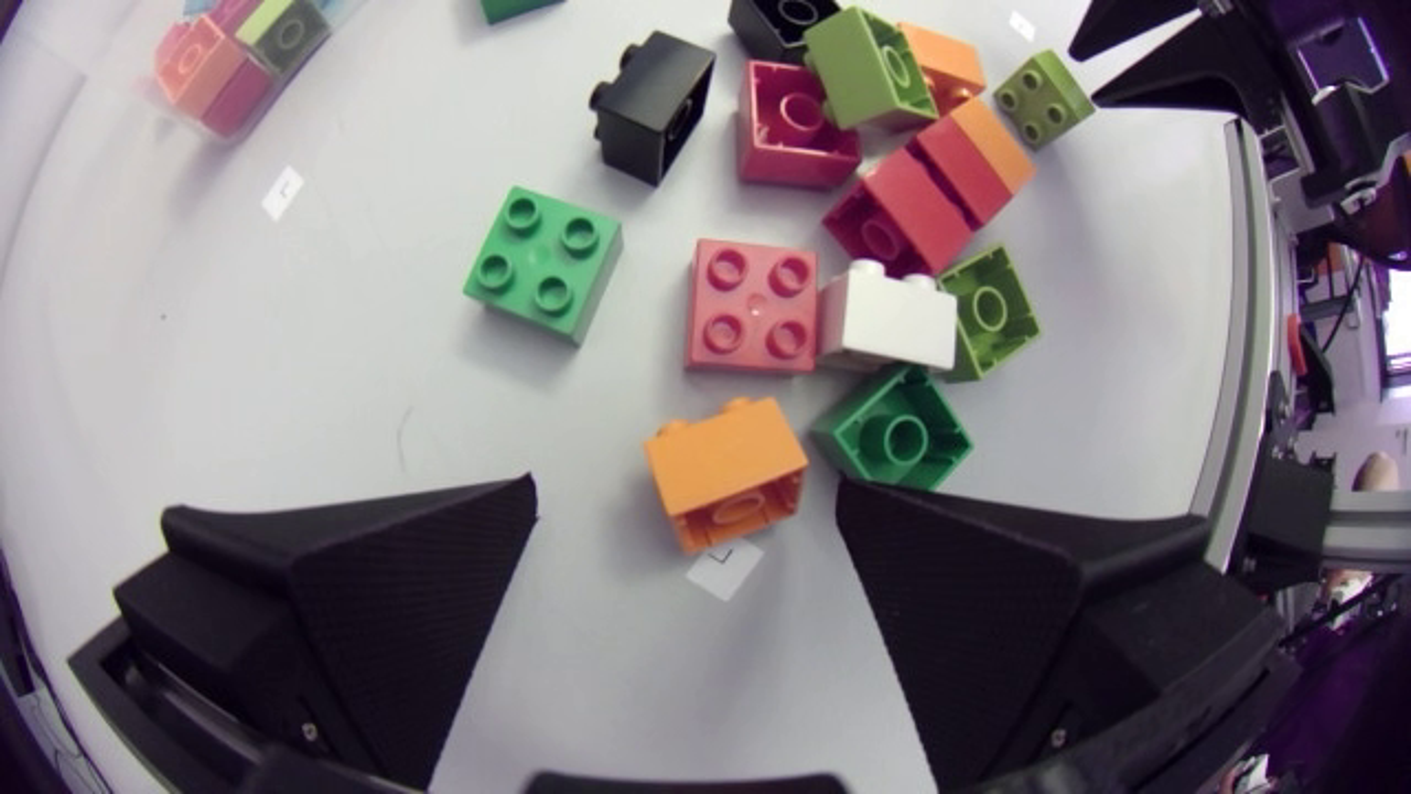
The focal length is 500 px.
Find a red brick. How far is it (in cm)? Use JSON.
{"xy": [755, 303], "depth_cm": 12.0}
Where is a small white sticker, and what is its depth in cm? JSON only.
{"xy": [283, 190], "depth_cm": 13.2}
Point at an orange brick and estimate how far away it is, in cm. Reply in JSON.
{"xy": [728, 473], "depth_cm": 10.2}
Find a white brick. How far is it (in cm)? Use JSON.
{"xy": [894, 320], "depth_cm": 11.2}
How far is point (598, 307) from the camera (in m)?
0.14
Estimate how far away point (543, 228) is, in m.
0.12
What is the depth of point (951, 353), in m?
0.11
